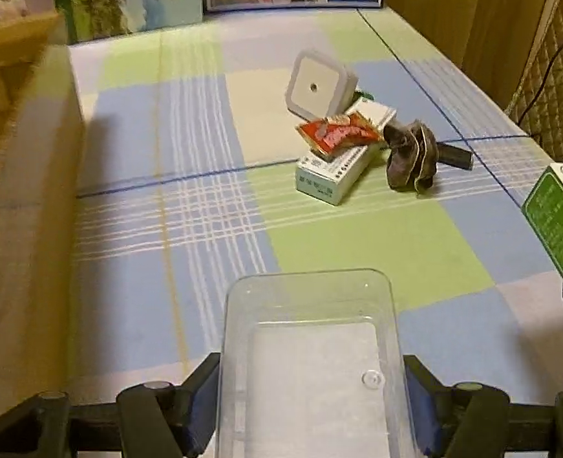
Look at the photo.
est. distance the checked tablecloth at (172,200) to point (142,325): 12.3 cm
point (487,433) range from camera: 7.5 cm
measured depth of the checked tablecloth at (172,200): 39.4 cm
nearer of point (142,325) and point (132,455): point (132,455)
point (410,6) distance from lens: 84.0 cm
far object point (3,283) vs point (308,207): point (308,207)
